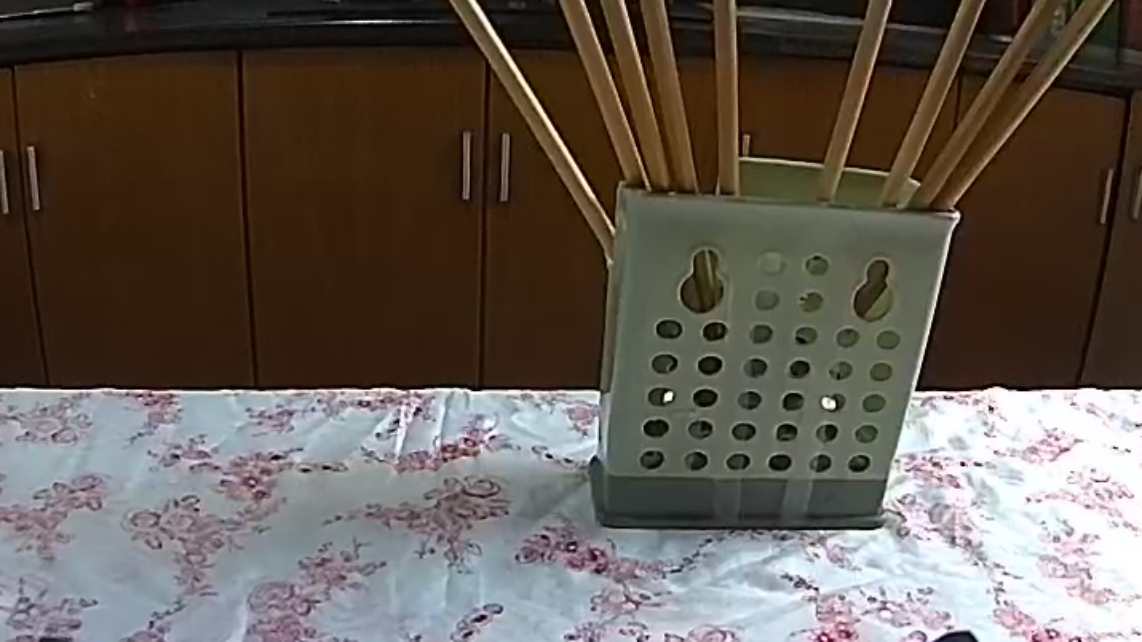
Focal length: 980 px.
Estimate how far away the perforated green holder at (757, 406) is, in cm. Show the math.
Real span ≈ 15.7 cm
Edge pixels: (758, 527), (790, 163)
Apparent span = √((790 − 758)² + (527 − 163)²) = 365 px
Distance = focal length × real span / apparent span = 980 × 15.7 / 365 = 42.2 cm
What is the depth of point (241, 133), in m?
1.451
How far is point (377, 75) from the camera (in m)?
1.435
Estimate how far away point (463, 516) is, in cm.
41.0
